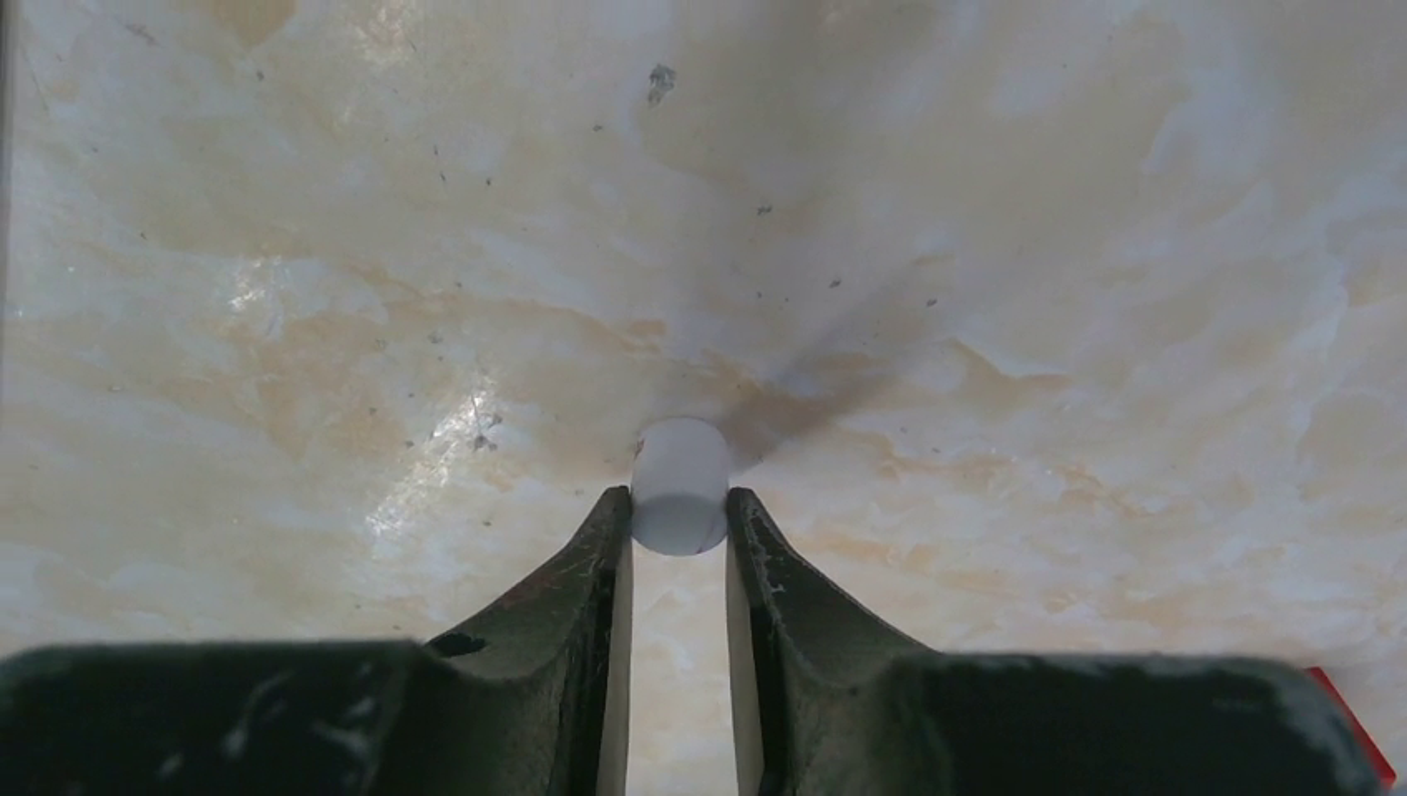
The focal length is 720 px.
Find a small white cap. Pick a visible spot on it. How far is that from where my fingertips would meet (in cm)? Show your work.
Where the fingertips would meet: pixel (684, 502), depth ~ 14.9 cm
Small white cap: pixel (681, 470), depth ~ 13.8 cm
Ahead = object depth - fingertip depth = 13.8 - 14.9 = -1.1 cm
Right of the fingertips ~ 0.0 cm
Down from the fingertips ~ -0.8 cm
Total distance = sqrt(ahead**2 + right**2 + down**2) = sqrt((-1.1)**2 + 0.0**2 + (-0.8)**2) = 1.4 cm
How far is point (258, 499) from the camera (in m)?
0.17
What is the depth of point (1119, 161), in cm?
11.3
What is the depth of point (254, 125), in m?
0.11
